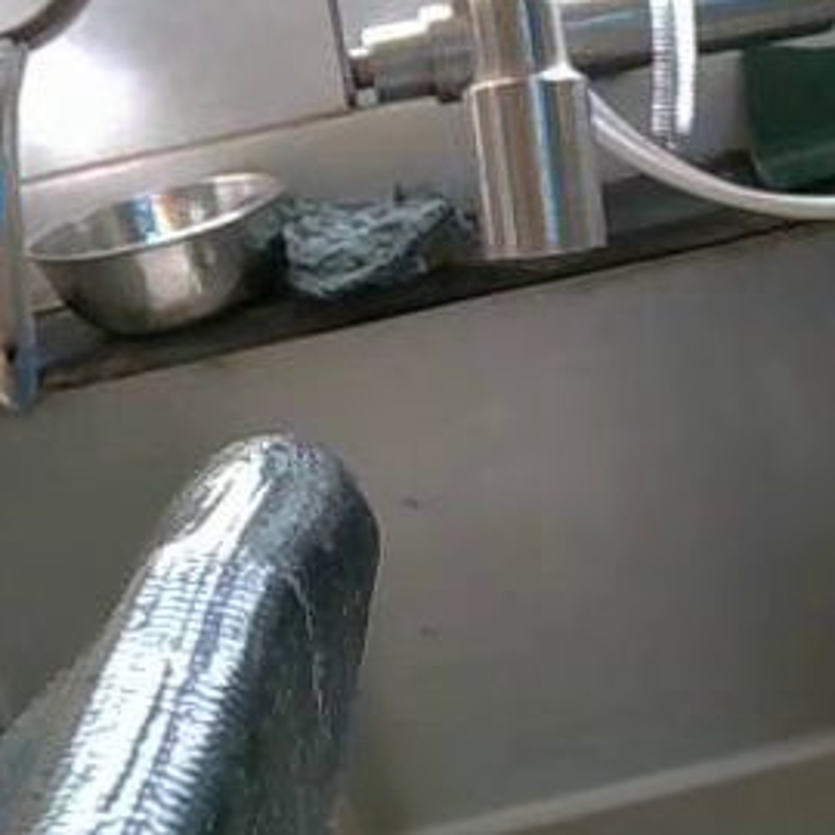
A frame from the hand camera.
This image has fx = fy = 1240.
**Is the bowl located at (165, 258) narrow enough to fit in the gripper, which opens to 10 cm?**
Yes

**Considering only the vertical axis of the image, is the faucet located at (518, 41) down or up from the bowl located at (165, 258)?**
Up

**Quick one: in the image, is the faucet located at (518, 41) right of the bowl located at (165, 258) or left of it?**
Right

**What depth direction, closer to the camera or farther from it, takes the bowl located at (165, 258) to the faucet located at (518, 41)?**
Closer

